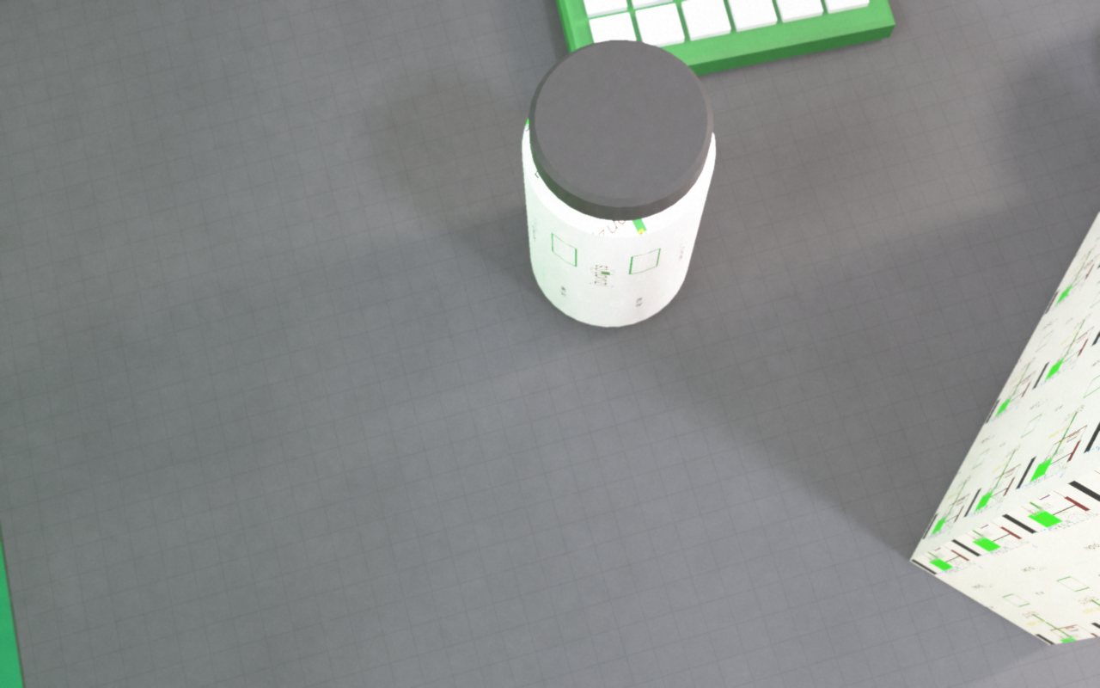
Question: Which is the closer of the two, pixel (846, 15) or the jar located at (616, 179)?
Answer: the jar located at (616, 179)

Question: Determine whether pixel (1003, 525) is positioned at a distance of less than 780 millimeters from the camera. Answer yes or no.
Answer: yes

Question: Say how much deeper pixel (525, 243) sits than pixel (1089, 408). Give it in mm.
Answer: 162 millimeters

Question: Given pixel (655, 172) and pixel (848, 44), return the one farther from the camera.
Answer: pixel (848, 44)

